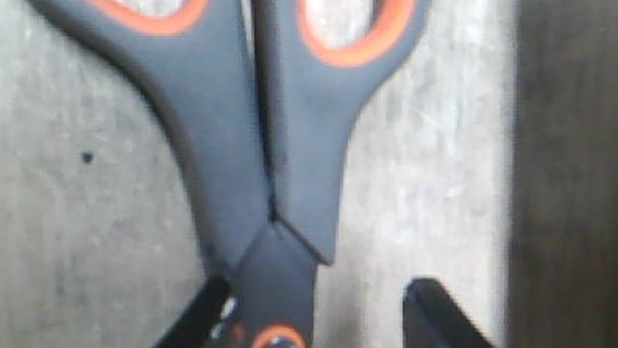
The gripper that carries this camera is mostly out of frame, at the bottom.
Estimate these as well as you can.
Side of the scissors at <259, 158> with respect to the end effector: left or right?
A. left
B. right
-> A
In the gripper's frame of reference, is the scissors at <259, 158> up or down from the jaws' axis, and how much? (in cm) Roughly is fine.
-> up: 2 cm
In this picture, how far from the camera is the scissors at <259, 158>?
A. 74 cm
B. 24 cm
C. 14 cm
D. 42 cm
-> C
